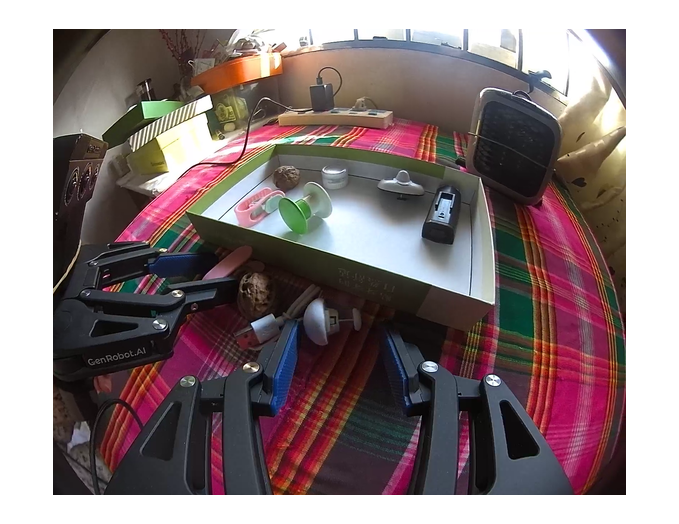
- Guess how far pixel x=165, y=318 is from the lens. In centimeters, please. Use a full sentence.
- Pixel x=165, y=318 sits 8.3 centimeters from the camera.
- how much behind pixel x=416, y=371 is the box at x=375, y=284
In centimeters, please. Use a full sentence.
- Subtracting the depth of pixel x=416, y=371 from that of the box at x=375, y=284 gives 4.5 centimeters.
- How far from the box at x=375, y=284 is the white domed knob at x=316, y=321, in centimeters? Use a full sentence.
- The box at x=375, y=284 lies at a distance from the white domed knob at x=316, y=321 of about 3.8 centimeters.
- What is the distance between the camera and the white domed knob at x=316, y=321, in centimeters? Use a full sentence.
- Along the camera's viewing axis, the white domed knob at x=316, y=321 is 11.1 centimeters out.
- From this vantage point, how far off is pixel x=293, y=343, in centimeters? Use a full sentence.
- The photo places pixel x=293, y=343 at a depth of 10.0 centimeters.
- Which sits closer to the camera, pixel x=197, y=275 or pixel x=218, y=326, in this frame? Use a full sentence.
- Looking at pixel x=197, y=275 and pixel x=218, y=326, the camera sits closer to pixel x=218, y=326.
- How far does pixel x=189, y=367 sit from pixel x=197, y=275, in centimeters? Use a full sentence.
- Pixel x=197, y=275 and pixel x=189, y=367 sit about 7.8 centimeters from each other.
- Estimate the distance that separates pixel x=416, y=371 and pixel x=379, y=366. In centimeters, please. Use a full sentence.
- The Euclidean distance from pixel x=416, y=371 to pixel x=379, y=366 measures 4.3 centimeters.
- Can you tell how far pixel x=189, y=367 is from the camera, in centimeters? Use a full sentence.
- Seen from the camera, pixel x=189, y=367 lies at a depth of 11.4 centimeters.
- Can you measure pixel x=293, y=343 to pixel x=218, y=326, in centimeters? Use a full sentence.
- The real-world distance between pixel x=293, y=343 and pixel x=218, y=326 is approximately 6.9 centimeters.
